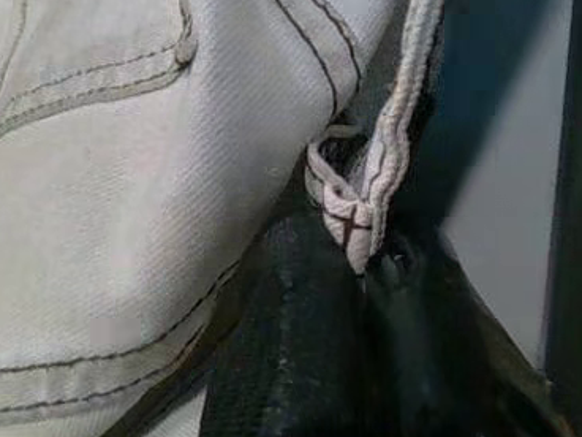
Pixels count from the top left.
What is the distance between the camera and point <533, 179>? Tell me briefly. Approximately 10.1 cm.
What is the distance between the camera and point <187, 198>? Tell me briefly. Approximately 8.1 cm.
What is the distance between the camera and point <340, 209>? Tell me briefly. Approximately 8.4 cm.
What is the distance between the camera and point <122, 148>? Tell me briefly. Approximately 10.0 cm.
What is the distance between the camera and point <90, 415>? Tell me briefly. Approximately 9.3 cm.
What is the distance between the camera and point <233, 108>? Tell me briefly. Approximately 8.2 cm.
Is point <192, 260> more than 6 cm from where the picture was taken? Yep
